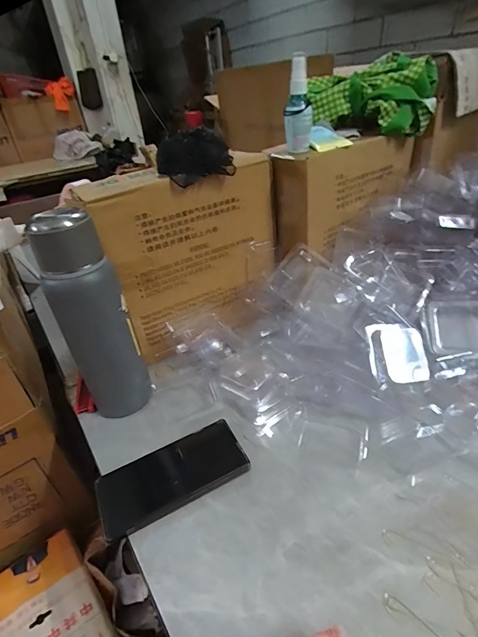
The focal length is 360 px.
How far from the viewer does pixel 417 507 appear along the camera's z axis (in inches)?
14.08

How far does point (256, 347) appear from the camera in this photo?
22.51 inches

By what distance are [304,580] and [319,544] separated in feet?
0.112

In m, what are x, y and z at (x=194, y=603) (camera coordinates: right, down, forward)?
(-0.039, 0.249, 0.311)

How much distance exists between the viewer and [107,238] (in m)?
0.460

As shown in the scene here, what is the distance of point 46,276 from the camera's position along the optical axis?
14.89 inches

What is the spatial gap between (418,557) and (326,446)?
0.444 feet

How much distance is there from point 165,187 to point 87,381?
0.318 m

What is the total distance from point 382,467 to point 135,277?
1.298 feet

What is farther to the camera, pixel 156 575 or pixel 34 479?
pixel 34 479

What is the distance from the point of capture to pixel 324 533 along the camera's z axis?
0.345 m

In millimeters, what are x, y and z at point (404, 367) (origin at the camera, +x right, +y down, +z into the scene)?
(216, 64, 463)

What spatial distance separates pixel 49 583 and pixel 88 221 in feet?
1.933

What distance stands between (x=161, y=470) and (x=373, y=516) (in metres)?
0.241

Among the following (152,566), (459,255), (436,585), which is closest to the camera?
(436,585)

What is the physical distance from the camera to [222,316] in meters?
0.622

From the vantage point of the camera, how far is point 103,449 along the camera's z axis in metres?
0.457

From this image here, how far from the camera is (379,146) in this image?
1.932 ft

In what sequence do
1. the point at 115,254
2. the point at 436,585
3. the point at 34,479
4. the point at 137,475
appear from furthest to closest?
the point at 34,479 → the point at 115,254 → the point at 137,475 → the point at 436,585

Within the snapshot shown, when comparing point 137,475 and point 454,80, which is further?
point 454,80

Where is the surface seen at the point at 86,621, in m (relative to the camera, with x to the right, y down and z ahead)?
(-0.229, 0.456, 0.534)

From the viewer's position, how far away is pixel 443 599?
0.294m

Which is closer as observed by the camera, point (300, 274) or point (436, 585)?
point (436, 585)
